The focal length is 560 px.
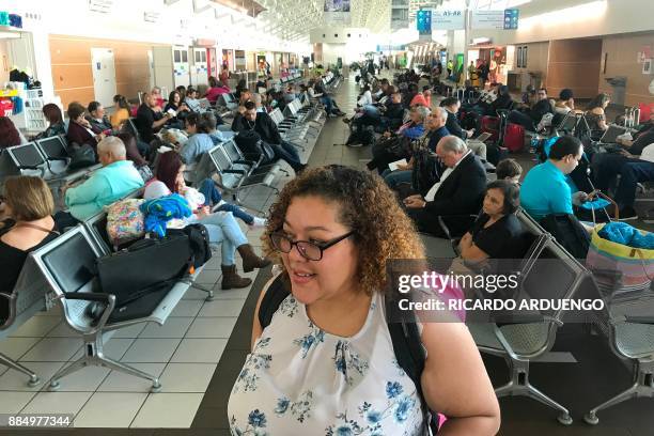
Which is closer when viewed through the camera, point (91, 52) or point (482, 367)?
point (482, 367)

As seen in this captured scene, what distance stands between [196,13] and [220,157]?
864 inches

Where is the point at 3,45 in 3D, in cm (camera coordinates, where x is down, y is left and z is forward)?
(-425, 795, 1390)

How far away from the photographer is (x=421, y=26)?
2233 centimetres

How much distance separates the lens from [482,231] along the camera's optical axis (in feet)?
12.1

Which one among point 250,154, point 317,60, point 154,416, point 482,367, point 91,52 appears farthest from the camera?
point 317,60

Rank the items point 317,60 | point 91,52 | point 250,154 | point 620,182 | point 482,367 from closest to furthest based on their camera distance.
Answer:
point 482,367 → point 620,182 → point 250,154 → point 91,52 → point 317,60

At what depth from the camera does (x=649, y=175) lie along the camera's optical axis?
6.96 metres

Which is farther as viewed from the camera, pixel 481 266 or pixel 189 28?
pixel 189 28

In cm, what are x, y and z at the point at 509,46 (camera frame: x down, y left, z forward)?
(-878, -932, 2891)

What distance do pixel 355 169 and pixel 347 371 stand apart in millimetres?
539

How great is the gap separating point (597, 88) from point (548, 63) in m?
2.17

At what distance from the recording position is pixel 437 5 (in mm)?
30219

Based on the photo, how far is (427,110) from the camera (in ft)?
25.9

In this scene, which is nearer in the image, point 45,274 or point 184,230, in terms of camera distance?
point 45,274

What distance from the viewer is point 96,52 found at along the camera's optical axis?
18.8 metres

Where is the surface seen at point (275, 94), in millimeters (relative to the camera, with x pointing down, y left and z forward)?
(-3523, 1480, 16125)

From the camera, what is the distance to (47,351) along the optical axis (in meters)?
3.81

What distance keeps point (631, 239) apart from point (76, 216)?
4.11 meters

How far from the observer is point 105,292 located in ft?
11.2

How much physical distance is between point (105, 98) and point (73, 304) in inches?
729

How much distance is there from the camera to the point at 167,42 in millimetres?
24297

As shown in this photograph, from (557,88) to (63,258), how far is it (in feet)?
74.6
